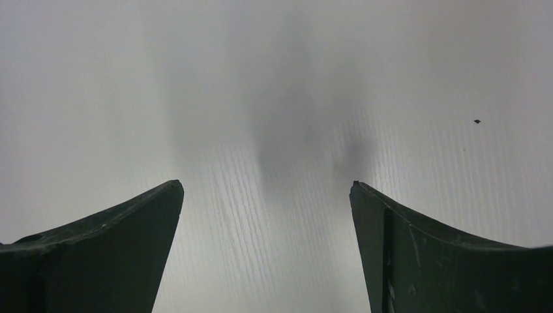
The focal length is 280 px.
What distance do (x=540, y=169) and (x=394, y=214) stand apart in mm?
165

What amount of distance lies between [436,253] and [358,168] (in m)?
0.144

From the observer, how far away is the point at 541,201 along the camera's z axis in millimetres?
187

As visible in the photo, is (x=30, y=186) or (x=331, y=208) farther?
(x=30, y=186)

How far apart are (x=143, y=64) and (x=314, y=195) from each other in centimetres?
17.8

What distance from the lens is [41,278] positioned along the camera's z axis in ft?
0.205

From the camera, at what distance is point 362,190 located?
13.0cm

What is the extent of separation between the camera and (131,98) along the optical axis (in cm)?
23.7

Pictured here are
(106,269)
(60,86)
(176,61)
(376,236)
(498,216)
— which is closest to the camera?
(106,269)

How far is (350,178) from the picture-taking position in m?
0.209

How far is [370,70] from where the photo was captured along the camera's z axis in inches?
7.90

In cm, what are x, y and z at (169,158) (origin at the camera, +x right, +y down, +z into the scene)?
(-8.7, 0.3, 23.5)

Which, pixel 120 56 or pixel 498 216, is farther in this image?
pixel 120 56

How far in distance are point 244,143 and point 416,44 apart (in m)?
0.143

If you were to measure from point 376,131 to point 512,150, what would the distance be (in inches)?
3.53

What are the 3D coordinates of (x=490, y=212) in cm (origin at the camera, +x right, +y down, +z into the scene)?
(15.1, 4.1, 19.3)

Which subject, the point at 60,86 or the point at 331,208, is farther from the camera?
the point at 60,86

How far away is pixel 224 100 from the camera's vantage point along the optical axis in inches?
8.75

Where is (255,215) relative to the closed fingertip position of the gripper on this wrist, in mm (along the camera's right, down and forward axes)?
(-8, 31, 76)

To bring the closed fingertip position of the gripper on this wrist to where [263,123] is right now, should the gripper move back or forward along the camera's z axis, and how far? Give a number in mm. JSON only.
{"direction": "forward", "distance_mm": 69}

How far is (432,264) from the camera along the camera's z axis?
68mm

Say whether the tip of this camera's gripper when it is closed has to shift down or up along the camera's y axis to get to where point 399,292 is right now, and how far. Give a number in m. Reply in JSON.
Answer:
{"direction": "down", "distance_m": 0.025}

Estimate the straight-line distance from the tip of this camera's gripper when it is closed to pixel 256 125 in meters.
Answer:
0.081

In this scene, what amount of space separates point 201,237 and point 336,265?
0.367 ft

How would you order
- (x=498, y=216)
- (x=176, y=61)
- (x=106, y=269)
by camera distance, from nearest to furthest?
(x=106, y=269) → (x=498, y=216) → (x=176, y=61)

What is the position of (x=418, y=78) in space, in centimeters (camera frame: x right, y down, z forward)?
(10.2, -5.4, 19.5)

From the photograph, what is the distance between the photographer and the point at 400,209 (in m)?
0.099
